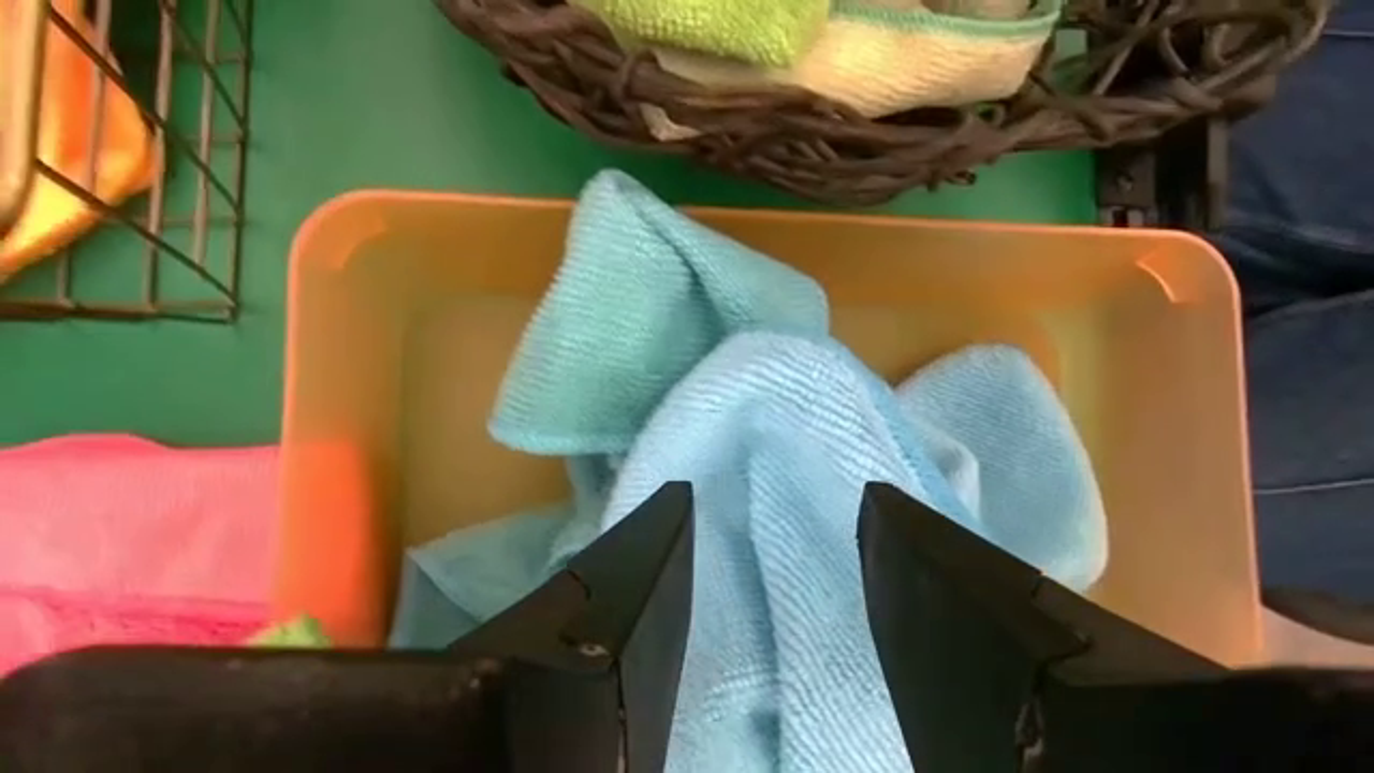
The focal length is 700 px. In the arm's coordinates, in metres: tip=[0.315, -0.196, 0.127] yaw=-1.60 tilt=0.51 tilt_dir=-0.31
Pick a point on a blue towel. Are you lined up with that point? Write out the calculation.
Blue towel: at (694, 385)
Going straight down, the gripper lands at: (717, 509)
Gap right in the picture ≈ -0.006 m
Gap up in the picture ≈ 0.025 m
Picture right, in the arm's axes = (cos(yaw), sin(yaw)) = (cos(-1.60), sin(-1.60)) = (-0.029, -1.000)
Picture up, in the arm's axes = (-sin(yaw), cos(yaw)) = (1.000, -0.029)
Move = gap right · picture right + gap up · picture up = -0.006 · (-0.029, -1.000) + 0.025 · (1.000, -0.029) = (0.025, 0.005) m
Goal = tip + move = (0.315, -0.196) + (0.025, 0.005) = (0.340, -0.191) m
Length of the move = √(0.025² + 0.005²) = 0.025 m
Lined up (within 0.02 m)? 0.025 ≥ 0.02, so no
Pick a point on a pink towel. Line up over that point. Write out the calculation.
Pink towel: at (136, 516)
Going straight down, the gripper lands at: (717, 509)
Gap right in the picture ≈ -0.152 m
Gap up in the picture ≈ -0.003 m
Picture right, in the arm's axes = (cos(yaw), sin(yaw)) = (cos(-1.60), sin(-1.60)) = (-0.029, -1.000)
Picture up, in the arm's axes = (-sin(yaw), cos(yaw)) = (1.000, -0.029)
Move = gap right · picture right + gap up · picture up = -0.152 · (-0.029, -1.000) + (-0.003) · (1.000, -0.029) = (0.001, 0.152) m
Goal = tip + move = (0.315, -0.196) + (0.001, 0.152) = (0.316, -0.044) m
Length of the move = √(0.001² + 0.152²) = 0.152 m
Lined up before moving (within 0.02 m)? 0.152 ≥ 0.02, so no
